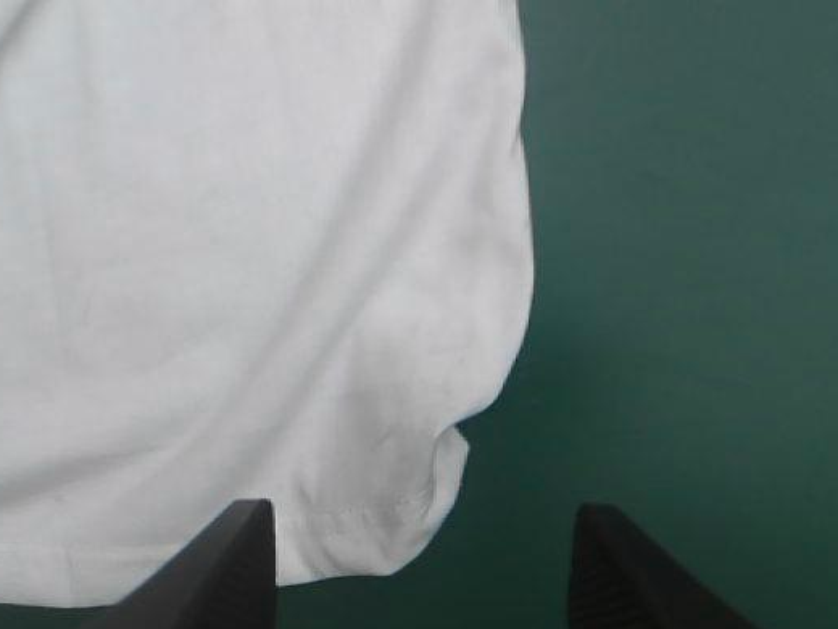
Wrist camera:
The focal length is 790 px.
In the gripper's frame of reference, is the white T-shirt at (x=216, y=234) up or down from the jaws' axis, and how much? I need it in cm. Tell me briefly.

2.5 centimeters up.

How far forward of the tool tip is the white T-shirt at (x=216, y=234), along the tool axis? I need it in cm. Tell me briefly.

Looks like 11.6 centimeters.

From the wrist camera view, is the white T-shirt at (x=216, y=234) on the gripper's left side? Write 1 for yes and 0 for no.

1

